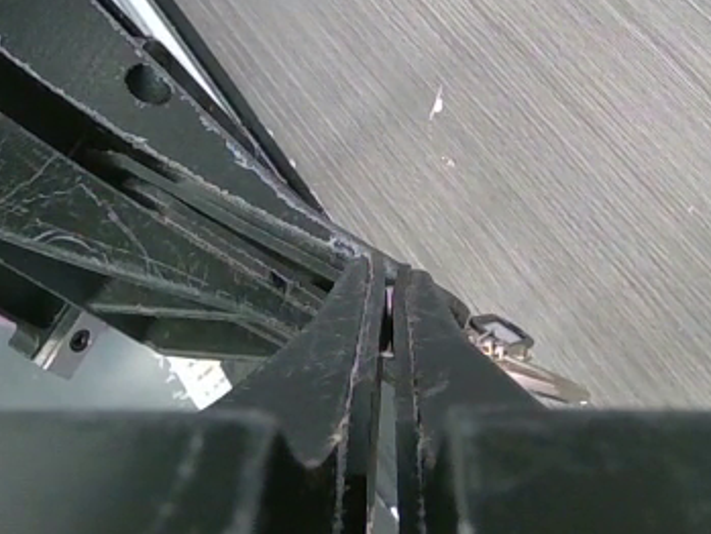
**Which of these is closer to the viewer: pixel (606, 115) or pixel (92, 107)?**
Pixel (92, 107)

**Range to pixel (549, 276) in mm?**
467 millimeters

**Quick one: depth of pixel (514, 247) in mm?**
476 millimeters

